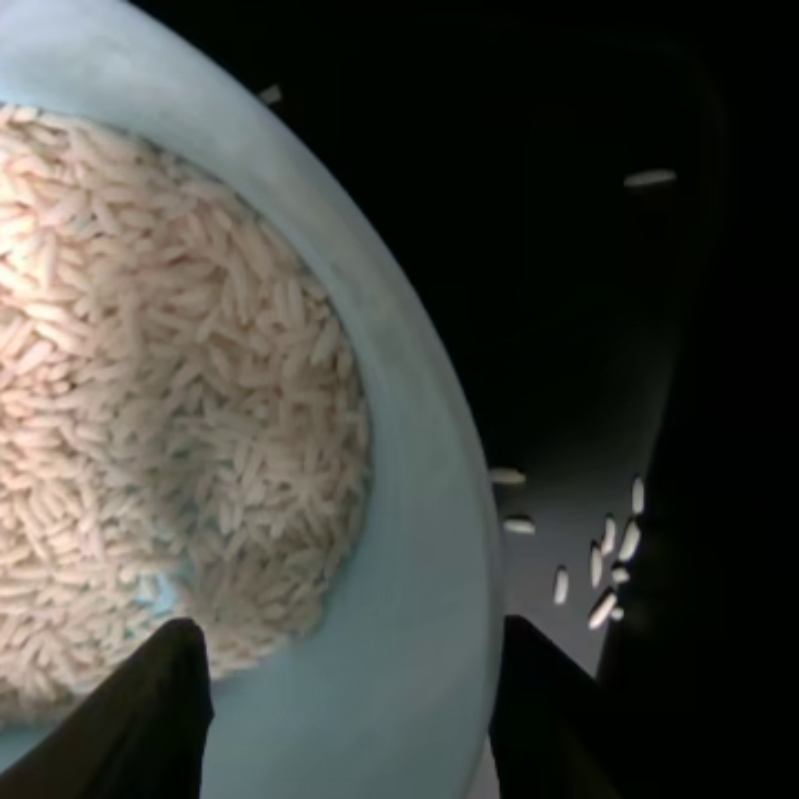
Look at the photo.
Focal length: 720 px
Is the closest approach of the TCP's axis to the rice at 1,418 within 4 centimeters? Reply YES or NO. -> NO.
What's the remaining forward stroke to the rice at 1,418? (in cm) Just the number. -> 1.7
